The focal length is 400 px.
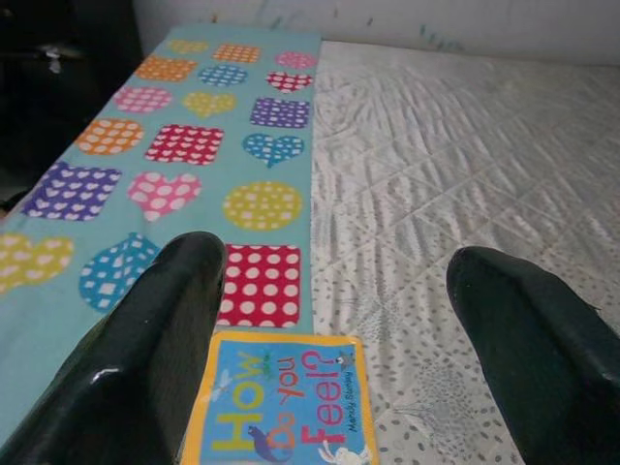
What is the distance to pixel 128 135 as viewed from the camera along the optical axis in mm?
810

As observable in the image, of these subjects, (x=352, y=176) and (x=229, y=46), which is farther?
(x=229, y=46)

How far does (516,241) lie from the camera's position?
651mm

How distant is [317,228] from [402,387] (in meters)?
0.284

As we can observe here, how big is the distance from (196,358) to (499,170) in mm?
855

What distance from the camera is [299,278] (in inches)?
22.05

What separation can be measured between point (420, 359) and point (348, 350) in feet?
0.297

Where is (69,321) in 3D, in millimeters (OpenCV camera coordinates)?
(-296, 109, 478)

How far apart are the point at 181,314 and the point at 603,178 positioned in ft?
3.279

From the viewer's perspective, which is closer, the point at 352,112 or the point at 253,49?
the point at 352,112

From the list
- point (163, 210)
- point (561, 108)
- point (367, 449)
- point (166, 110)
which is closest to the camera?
point (367, 449)

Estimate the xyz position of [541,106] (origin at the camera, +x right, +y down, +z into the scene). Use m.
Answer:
(0.641, -0.351, 1.093)

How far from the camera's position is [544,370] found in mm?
66

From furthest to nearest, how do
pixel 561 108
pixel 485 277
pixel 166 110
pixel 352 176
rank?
pixel 561 108, pixel 166 110, pixel 352 176, pixel 485 277

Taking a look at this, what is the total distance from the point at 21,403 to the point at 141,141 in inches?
21.09

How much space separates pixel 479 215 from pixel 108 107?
0.814 meters

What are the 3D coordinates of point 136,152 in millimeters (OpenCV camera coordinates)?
(-344, -155, 767)

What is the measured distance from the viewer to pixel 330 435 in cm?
39.5

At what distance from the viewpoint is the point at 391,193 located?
729 mm

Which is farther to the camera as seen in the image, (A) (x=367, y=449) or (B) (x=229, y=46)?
(B) (x=229, y=46)

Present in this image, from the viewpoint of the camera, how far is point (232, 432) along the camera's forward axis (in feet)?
1.272

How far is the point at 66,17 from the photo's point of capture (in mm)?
1030

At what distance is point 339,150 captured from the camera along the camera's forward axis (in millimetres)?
829
